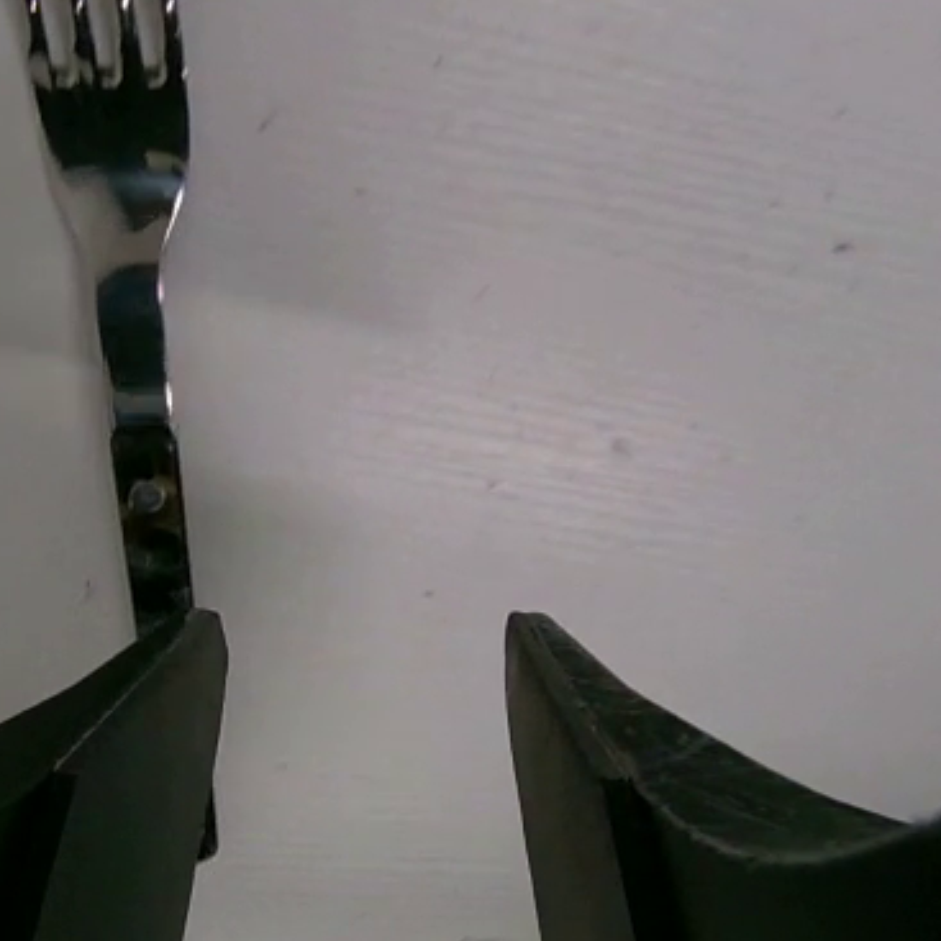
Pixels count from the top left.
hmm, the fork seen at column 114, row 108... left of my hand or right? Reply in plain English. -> That's left.
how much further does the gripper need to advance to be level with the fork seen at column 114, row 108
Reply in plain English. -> About 3.0 in, forward only.
